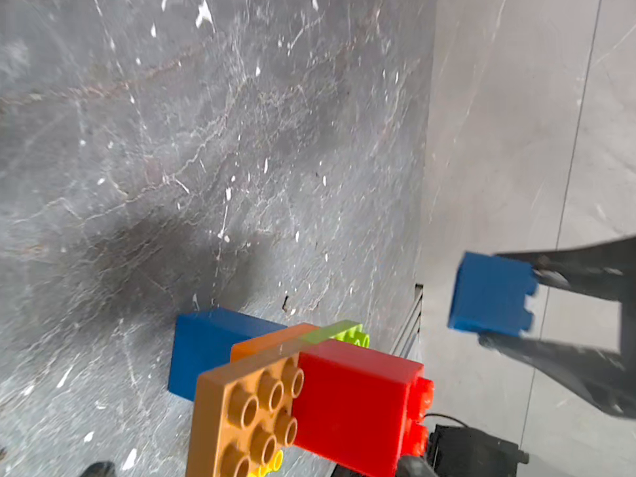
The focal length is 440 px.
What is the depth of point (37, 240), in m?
0.13
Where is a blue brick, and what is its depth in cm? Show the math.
Location: (494, 289)
Edge pixels: (488, 331), (500, 257)
Size in the image = sqrt((500 - 488)^2 + (331 - 257)^2) = 75 px
Real size: about 3.2 cm
Distance from the camera = focal length * real size / size in the image = 440 * 3.2 / 75 = 18.8 cm
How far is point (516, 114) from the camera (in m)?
0.60
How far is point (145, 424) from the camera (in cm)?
17.6
